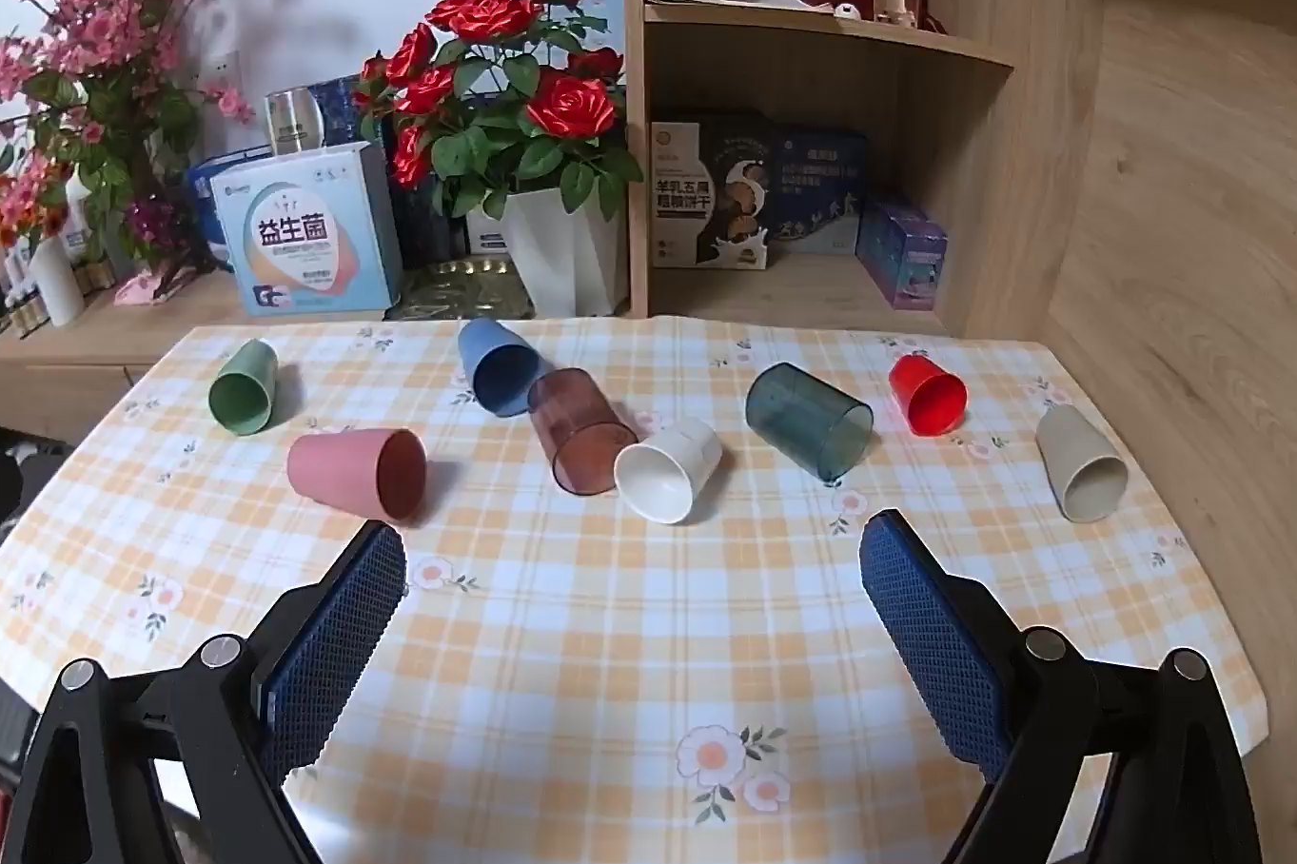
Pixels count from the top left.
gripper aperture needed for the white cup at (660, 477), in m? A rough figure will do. I'd say 0.06 m.
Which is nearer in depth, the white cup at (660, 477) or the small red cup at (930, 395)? Going with the white cup.
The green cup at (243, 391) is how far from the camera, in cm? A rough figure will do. Around 53 cm.
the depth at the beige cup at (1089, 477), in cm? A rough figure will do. Its depth is about 41 cm.
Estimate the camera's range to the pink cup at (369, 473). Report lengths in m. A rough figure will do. 0.39 m.
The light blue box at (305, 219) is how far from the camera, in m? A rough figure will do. Depth: 0.72 m.
